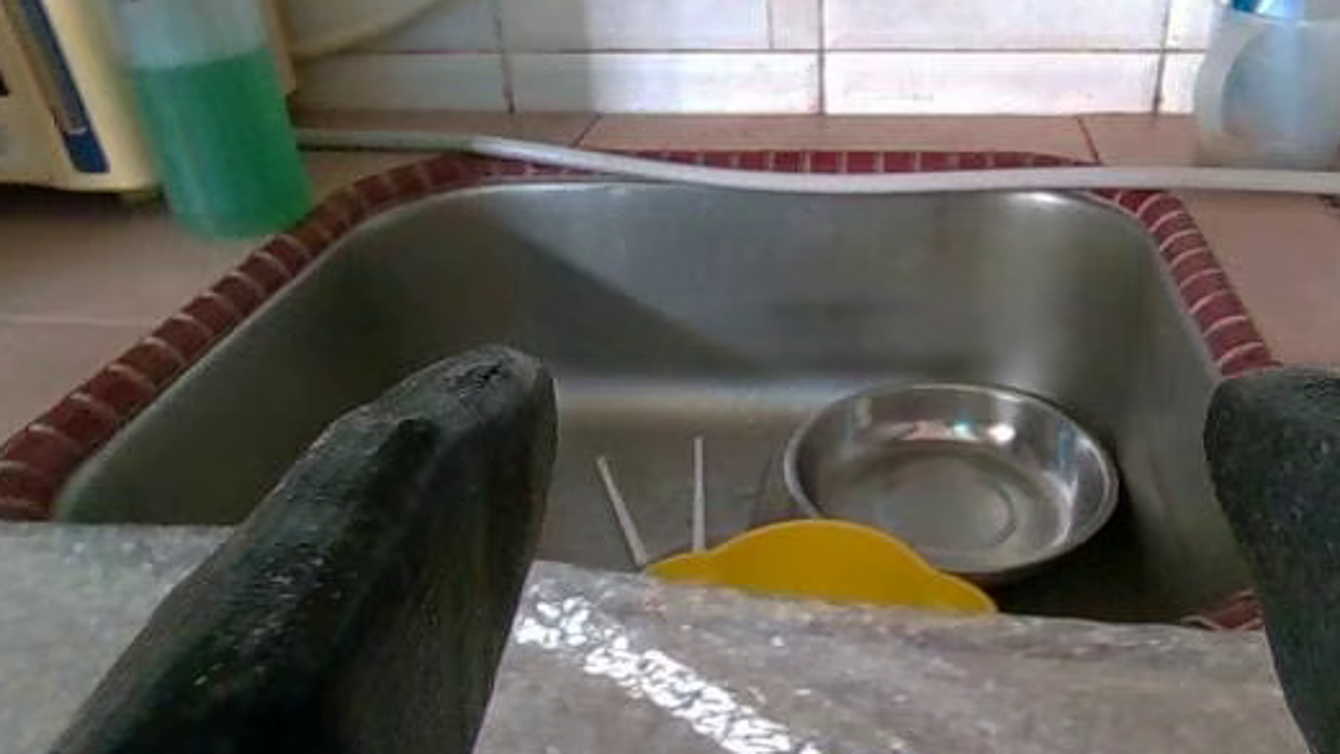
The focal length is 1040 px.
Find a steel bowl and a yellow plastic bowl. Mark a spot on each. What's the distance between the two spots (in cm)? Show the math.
Steel bowl: pixel (981, 477), depth ≈ 55.5 cm
Yellow plastic bowl: pixel (837, 562), depth ≈ 44.3 cm
Gap in the image plane ≈ 8.5 cm
Depth gap = 55.5 - 44.3 = 11.2 cm
Straight-line distance = √(gap in the image plane² + depth gap²) = √(8.5² + 11.2²) = 14.1 cm
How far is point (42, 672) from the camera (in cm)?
23.1
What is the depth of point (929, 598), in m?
0.416
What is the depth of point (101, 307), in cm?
43.8
